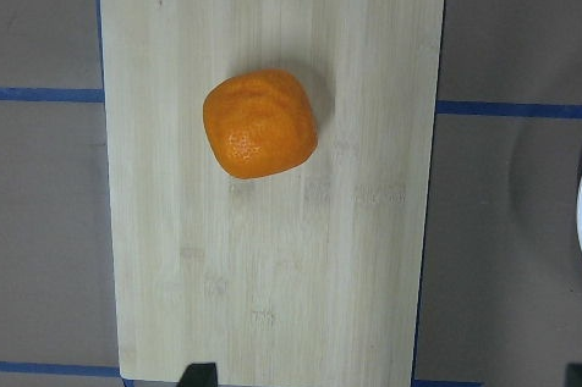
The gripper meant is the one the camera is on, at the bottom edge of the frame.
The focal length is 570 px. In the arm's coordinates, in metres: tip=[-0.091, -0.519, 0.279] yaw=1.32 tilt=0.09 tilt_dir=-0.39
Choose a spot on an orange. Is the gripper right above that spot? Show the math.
Orange: pixel (261, 122)
Going straight down, the gripper lands at: (366, 178)
Error right in the picture: about -0.067 m
Error up in the picture: about 0.051 m
Picture right, in the arm's axes = (cos(yaw), sin(yaw)) = (cos(1.32), sin(1.32)) = (0.248, 0.969)
Picture up, in the arm's axes = (-sin(yaw), cos(yaw)) = (-0.969, 0.248)
Move = error right * picture right + error up * picture up = -0.067 * (0.248, 0.969) + 0.051 * (-0.969, 0.248) = (-0.066, -0.052) m
New position = tip + move = (-0.091, -0.519) + (-0.066, -0.052) = (-0.157, -0.571) m
Distance to move = sqrt((-0.066)^2 + (-0.052)^2) = 0.084 m
Lined up (within 0.02 m)? 0.084 >= 0.02, so no
